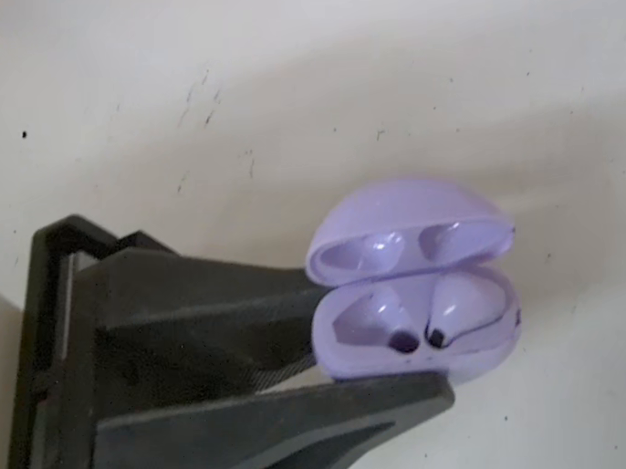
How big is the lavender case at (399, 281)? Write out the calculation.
Actual span ≈ 4.4 cm
Edge pixels: (314, 281), (507, 281)
Apparent span = 507 - 314 = 193 px
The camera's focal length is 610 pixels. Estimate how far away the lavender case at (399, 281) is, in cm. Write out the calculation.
Distance from the camera = focal length × actual span / apparent span = 610 × 4.4 / 193 = 13.9 cm
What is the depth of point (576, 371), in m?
0.22
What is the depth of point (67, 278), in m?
0.17
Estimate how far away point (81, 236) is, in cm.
17.4
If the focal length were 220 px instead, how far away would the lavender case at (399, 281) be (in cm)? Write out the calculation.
Distance from the camera = focal length × actual span / apparent span = 220 × 4.4 / 193 = 5.0 cm
